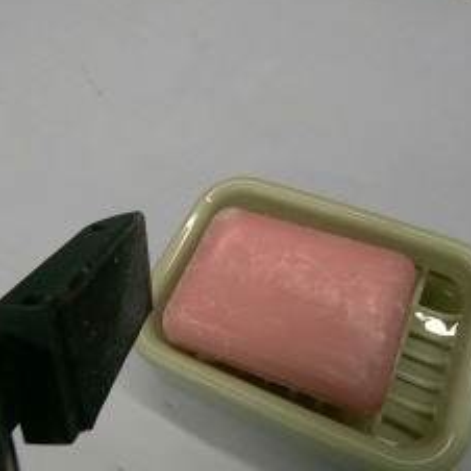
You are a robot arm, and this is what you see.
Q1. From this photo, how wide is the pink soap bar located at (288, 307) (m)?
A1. 0.053m

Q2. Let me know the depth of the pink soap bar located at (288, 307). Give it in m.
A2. 0.148m

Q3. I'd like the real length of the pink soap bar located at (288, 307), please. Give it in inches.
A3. 3.0in

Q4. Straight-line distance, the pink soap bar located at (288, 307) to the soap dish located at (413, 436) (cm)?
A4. 5.7cm

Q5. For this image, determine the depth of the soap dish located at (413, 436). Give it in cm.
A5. 14.3cm

